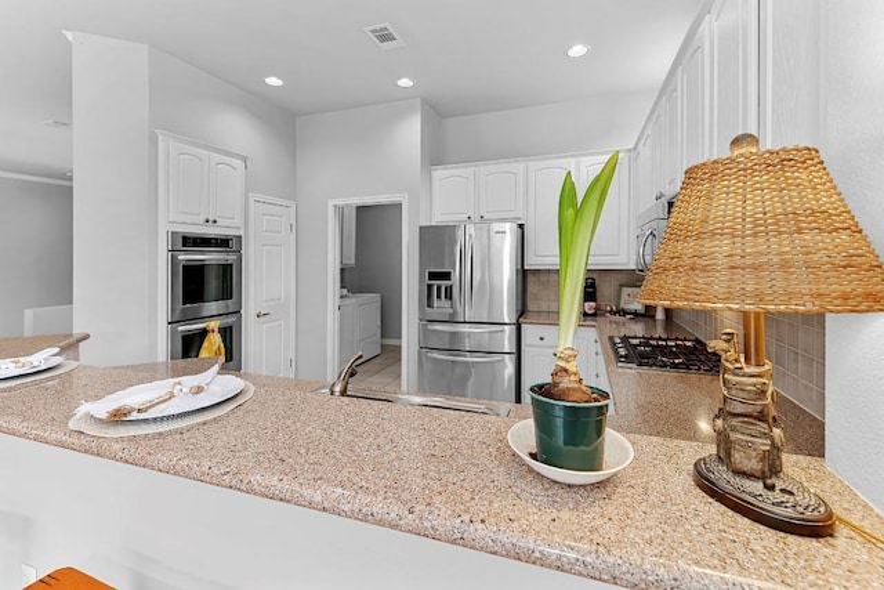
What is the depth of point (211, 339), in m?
3.359
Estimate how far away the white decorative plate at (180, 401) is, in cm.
89.9
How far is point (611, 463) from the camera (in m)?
0.656
